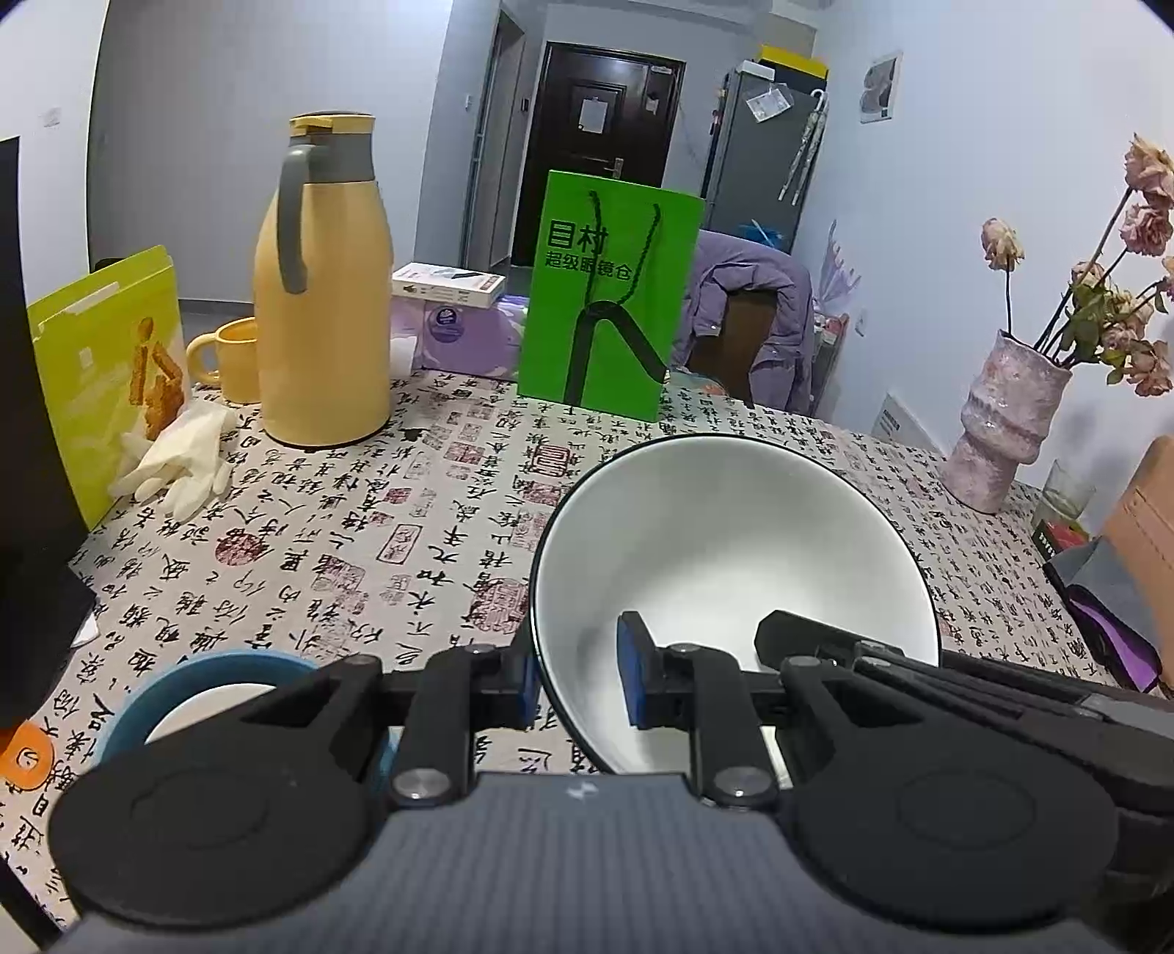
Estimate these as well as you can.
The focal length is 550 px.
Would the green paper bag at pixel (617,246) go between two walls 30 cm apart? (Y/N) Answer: Y.
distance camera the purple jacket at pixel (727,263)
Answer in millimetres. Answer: 1222
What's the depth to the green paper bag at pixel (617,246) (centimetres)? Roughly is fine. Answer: 57
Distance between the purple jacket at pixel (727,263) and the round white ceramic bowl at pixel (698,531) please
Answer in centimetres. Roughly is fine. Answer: 123
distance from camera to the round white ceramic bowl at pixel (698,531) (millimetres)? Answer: 177
